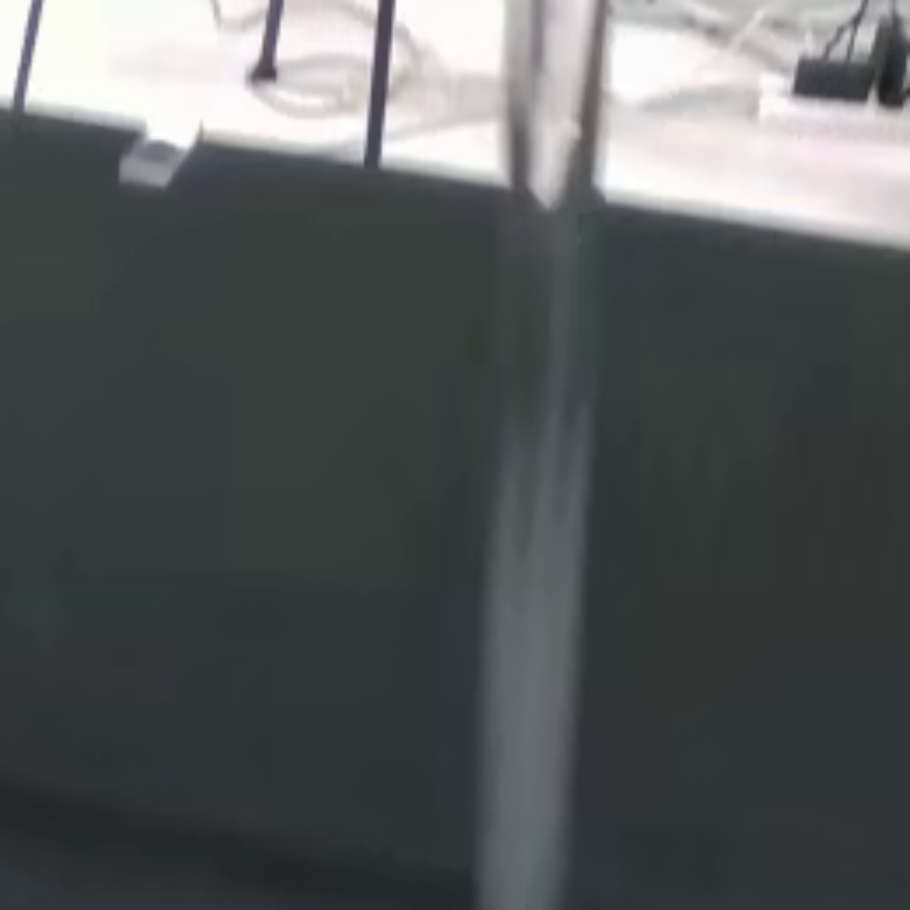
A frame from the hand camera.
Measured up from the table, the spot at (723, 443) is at 0.0 centimetres.
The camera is 34.6 centimetres above the table.
